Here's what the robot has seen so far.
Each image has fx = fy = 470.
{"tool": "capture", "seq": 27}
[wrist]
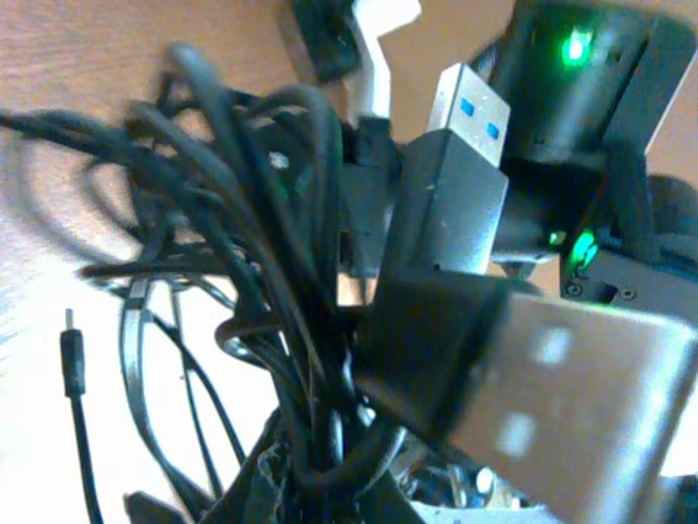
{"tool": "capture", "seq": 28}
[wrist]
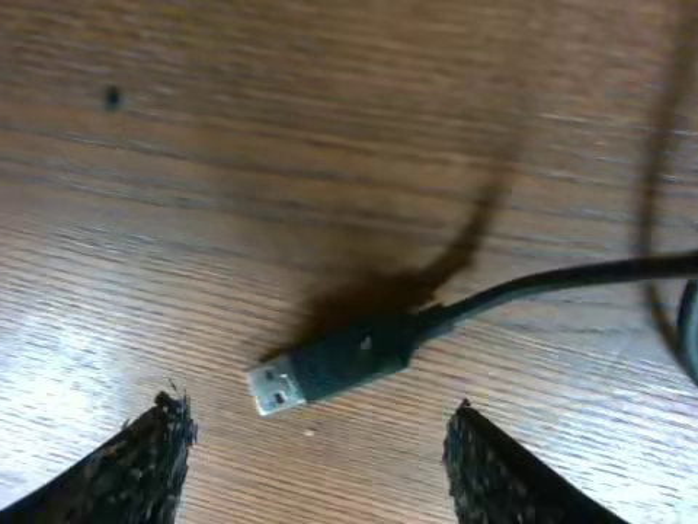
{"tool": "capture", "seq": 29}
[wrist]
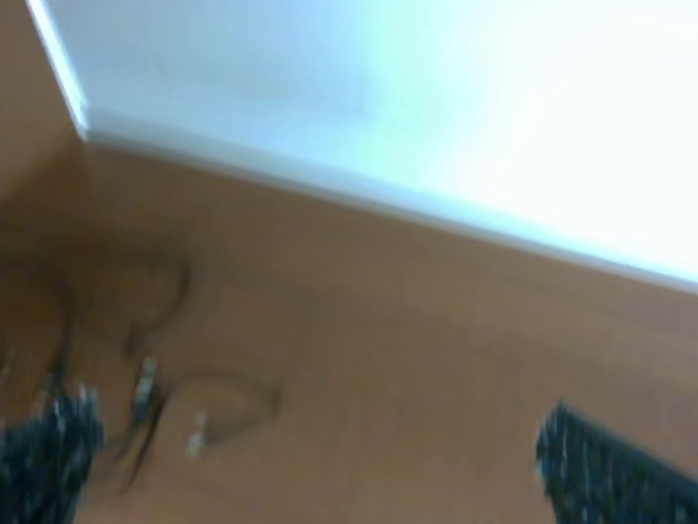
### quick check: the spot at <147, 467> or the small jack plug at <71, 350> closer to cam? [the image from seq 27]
small jack plug at <71, 350>

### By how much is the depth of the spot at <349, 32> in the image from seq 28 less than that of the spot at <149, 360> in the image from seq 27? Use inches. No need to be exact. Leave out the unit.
12

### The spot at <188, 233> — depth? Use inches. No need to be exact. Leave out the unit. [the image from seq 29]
22

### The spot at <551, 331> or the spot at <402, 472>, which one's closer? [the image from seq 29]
spot at <402, 472>

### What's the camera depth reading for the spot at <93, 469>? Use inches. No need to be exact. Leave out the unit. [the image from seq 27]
14

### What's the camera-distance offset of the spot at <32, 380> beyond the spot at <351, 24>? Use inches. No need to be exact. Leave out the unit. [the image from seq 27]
4

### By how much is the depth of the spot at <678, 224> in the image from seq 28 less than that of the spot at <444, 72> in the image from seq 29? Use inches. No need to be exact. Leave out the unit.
15

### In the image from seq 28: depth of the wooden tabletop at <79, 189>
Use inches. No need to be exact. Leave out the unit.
4

